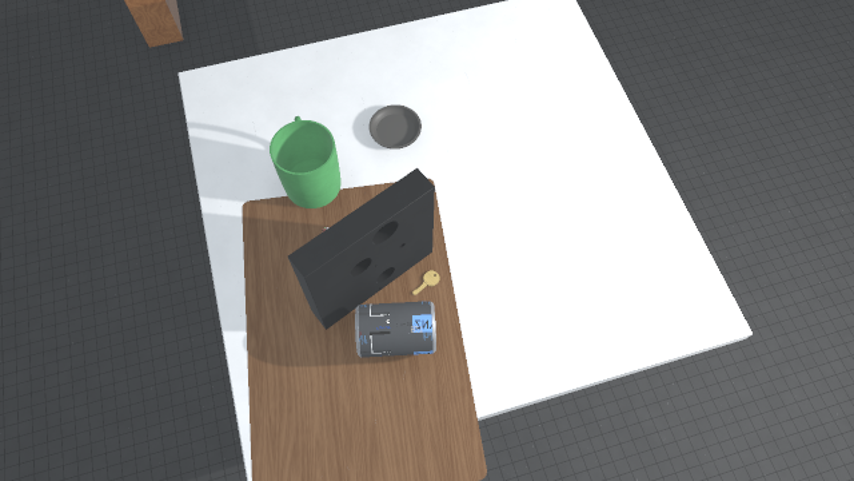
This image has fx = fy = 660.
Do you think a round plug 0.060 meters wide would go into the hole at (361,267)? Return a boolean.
False

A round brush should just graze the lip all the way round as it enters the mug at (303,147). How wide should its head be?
0.091 meters.

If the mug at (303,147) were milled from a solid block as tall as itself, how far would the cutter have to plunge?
0.101 meters.

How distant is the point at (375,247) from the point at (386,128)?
0.326 meters.

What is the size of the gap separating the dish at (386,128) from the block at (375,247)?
0.158 meters.

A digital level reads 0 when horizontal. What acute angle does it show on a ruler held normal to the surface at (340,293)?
0°.

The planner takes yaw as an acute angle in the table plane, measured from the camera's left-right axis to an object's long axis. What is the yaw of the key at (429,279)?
43°.

